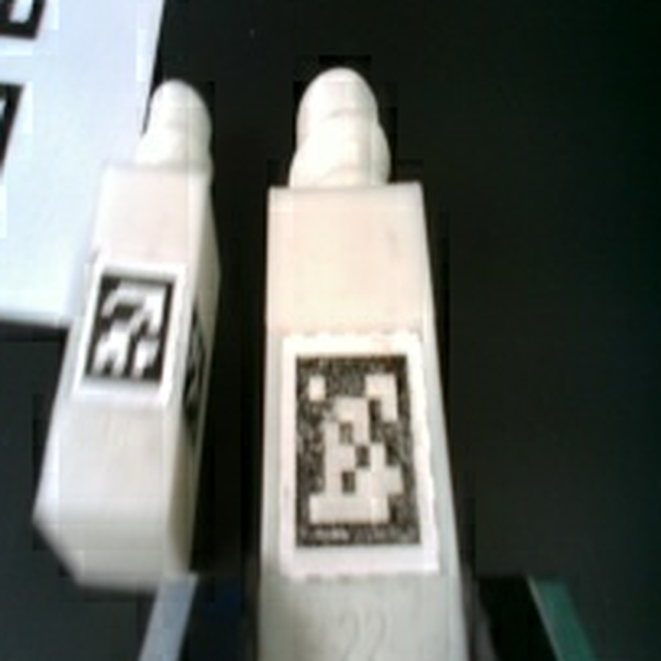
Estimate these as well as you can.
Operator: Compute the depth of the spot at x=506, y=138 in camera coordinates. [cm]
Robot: Its depth is about 20.1 cm.
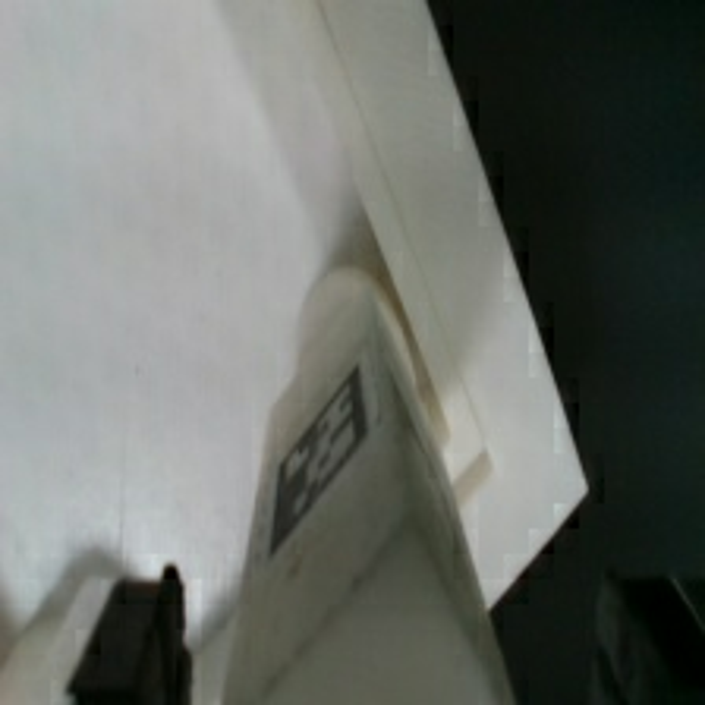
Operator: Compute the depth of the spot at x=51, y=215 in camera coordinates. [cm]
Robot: Its depth is about 14.0 cm.
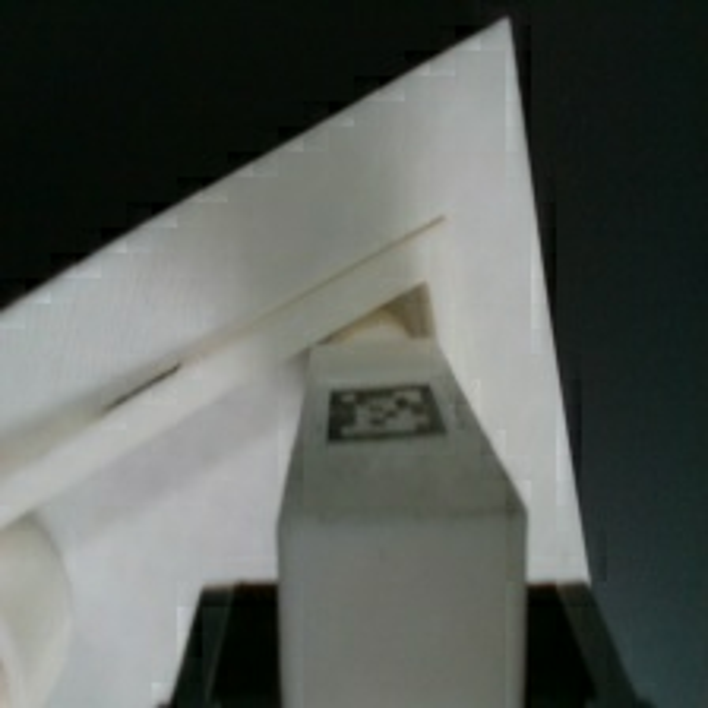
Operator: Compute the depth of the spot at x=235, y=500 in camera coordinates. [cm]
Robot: Its depth is about 15.2 cm.
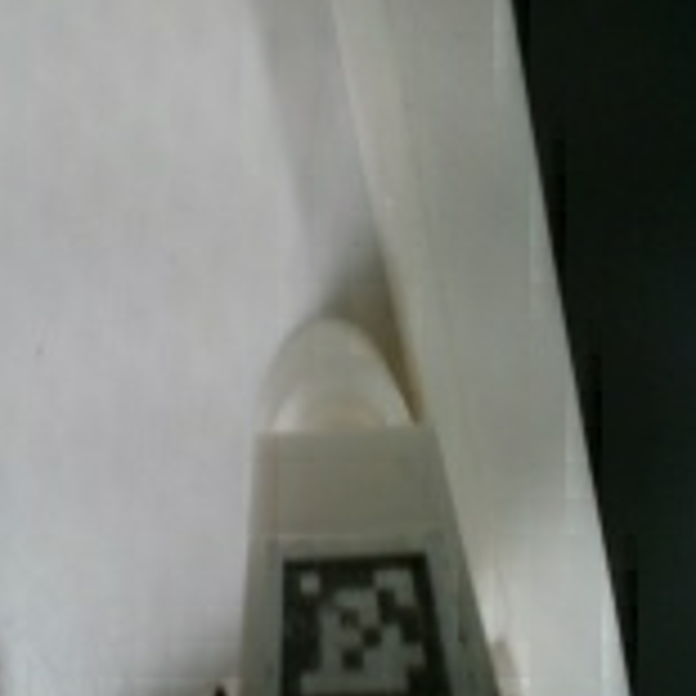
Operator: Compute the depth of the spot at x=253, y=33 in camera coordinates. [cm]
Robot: Its depth is about 14.6 cm.
